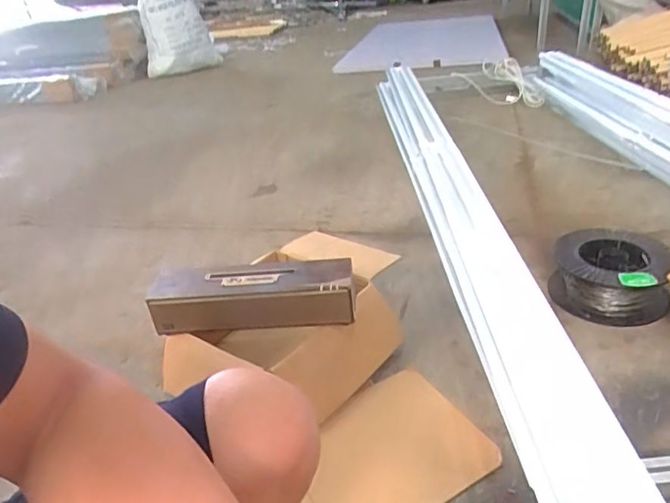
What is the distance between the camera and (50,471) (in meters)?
0.305

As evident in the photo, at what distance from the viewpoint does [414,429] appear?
883 mm

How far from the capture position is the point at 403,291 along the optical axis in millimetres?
1244

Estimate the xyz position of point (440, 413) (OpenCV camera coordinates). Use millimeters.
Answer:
(189, 290, 901)

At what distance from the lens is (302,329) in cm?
96.2

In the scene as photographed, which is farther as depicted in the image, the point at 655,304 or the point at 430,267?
the point at 430,267

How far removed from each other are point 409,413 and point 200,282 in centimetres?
47.1

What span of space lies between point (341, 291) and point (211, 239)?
0.967m

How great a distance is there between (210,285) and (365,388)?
364mm

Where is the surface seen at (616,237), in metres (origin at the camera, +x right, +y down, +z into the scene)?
(0.668, -0.033, 1.199)

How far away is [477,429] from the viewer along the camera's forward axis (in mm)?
865

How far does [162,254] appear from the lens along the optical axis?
5.447 ft

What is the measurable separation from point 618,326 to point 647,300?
0.093 m

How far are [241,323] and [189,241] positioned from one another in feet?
2.848

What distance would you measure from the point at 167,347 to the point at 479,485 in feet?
2.227

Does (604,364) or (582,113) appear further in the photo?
(582,113)

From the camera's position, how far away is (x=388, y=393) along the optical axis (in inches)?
37.78

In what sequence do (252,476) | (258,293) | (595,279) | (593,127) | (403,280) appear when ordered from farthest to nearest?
(593,127) > (403,280) > (595,279) > (258,293) > (252,476)

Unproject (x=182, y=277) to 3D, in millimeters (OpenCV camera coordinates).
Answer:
(-305, 52, 1009)

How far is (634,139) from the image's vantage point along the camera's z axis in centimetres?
181.6

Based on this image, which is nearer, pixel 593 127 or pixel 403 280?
pixel 403 280

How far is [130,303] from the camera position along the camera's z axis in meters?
1.448

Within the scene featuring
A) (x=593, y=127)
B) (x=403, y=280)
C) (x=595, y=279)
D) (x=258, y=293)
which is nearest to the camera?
(x=258, y=293)
